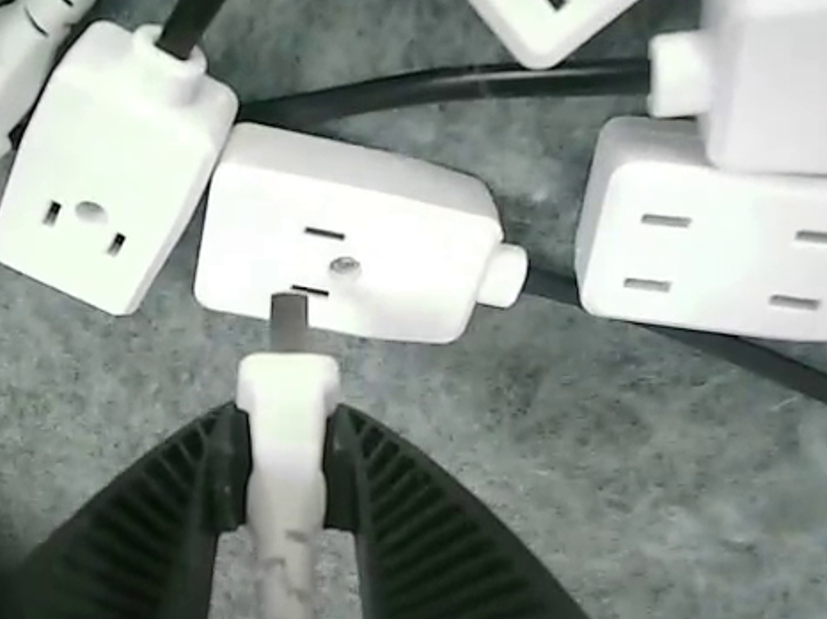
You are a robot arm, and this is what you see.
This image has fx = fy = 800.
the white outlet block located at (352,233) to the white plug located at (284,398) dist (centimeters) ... 3.4
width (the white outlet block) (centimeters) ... 3.5
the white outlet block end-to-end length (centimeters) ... 5.9
